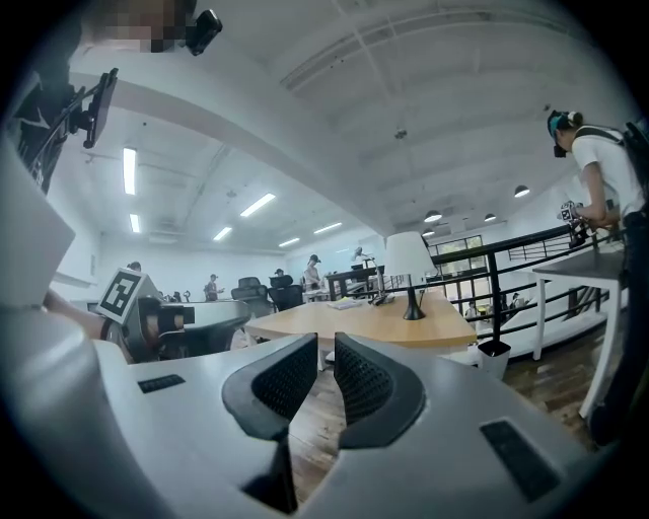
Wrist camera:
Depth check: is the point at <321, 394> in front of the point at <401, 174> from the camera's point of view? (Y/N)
Y
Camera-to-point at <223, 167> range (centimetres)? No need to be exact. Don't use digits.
two hundred fifty-six centimetres
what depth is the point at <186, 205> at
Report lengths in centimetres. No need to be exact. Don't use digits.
three hundred twenty-six centimetres
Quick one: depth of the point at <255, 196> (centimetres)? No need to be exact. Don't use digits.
three hundred eighty-seven centimetres
